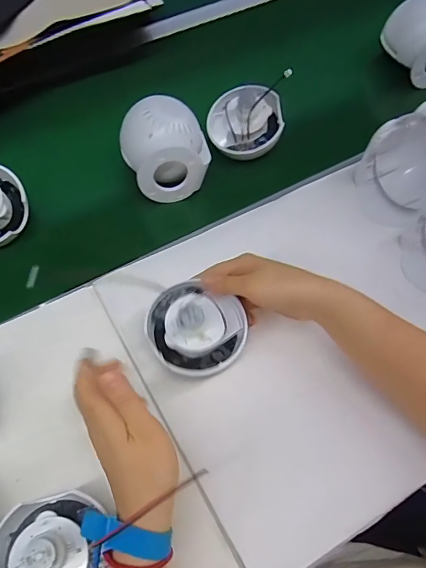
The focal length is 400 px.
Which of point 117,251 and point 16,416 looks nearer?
point 16,416

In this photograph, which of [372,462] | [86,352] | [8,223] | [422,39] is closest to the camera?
[86,352]

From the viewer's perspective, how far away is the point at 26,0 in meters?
0.70

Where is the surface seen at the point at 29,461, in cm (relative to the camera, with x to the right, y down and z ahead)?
(-18.7, 18.1, 38.4)

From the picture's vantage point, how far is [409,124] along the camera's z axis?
522mm

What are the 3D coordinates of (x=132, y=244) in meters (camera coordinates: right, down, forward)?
(-0.124, -0.058, 0.623)

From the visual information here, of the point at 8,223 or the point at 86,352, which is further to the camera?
the point at 8,223

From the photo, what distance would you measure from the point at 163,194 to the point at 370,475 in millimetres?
420

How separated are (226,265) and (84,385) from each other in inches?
7.87

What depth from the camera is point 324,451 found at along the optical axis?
1.401 feet

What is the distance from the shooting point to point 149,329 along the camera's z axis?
1.453ft

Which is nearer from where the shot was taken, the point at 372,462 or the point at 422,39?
the point at 372,462

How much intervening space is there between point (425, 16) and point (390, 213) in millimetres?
337

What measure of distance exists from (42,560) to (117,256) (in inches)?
16.73

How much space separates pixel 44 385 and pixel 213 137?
16.46 inches

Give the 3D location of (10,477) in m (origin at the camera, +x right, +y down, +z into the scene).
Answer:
(-0.201, 0.192, 0.371)

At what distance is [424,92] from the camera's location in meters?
0.73

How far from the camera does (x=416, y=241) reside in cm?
53.6

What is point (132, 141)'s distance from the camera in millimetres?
535

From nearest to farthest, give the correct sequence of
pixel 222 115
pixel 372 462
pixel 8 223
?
pixel 372 462
pixel 8 223
pixel 222 115

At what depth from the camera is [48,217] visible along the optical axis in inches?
23.10

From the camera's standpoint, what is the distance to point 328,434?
429 mm

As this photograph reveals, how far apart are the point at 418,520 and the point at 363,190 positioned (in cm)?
52.1
